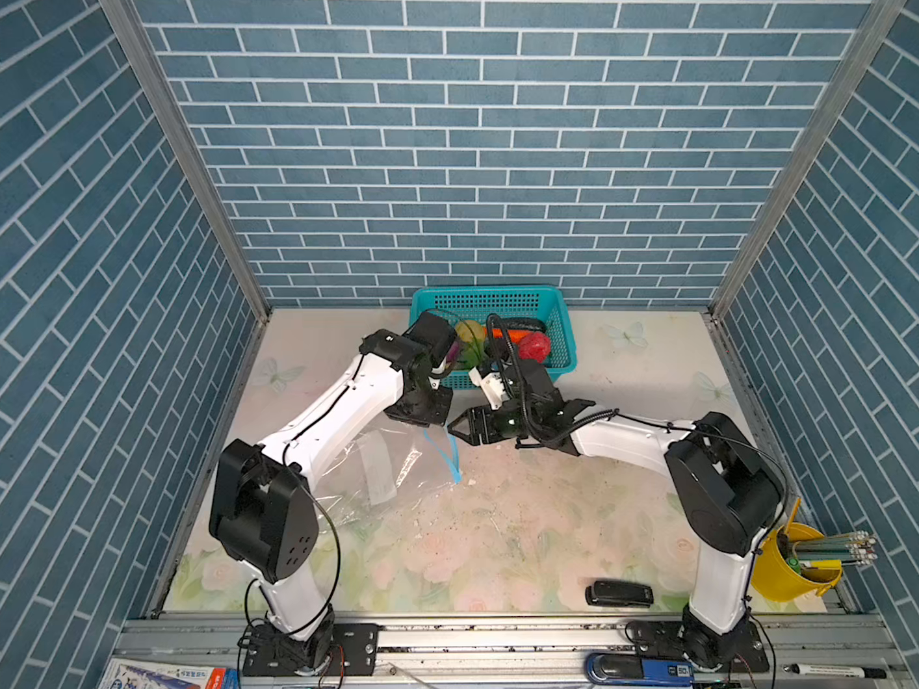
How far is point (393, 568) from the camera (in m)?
0.835
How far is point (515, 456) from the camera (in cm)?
97.1
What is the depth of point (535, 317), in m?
1.188
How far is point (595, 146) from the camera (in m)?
0.938
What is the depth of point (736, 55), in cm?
81.7
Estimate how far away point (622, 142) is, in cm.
93.2
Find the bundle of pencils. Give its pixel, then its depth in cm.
(851, 547), 69.4 cm
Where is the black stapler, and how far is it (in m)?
(624, 592), 0.784 m
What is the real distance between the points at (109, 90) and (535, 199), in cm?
75.7
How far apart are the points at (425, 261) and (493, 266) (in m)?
0.167
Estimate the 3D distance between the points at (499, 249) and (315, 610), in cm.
81.5
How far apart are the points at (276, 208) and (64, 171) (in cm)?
42.0
